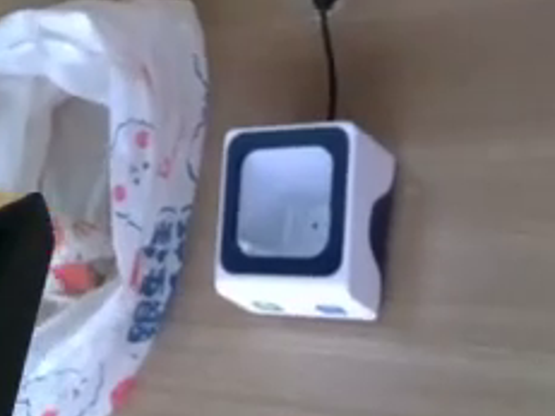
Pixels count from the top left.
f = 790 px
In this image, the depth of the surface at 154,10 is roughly 576 millimetres.
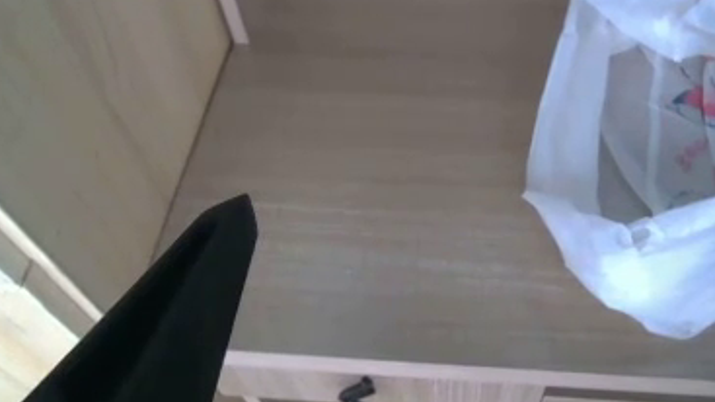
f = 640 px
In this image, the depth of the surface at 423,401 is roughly 557 millimetres.
